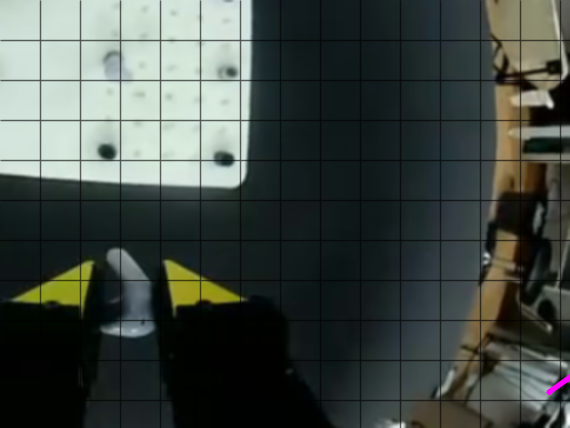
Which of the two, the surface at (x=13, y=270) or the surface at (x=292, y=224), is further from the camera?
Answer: The surface at (x=292, y=224)
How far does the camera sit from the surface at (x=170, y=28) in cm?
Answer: 23.1 cm
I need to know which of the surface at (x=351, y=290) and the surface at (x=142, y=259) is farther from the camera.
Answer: The surface at (x=351, y=290)
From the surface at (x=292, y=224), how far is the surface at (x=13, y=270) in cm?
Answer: 21.0 cm
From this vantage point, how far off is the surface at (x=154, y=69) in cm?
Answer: 23.1 cm
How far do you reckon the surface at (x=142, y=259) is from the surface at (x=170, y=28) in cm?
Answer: 16.1 cm
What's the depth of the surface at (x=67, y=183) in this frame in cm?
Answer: 22.2 cm
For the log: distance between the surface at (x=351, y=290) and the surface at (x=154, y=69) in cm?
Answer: 26.3 cm
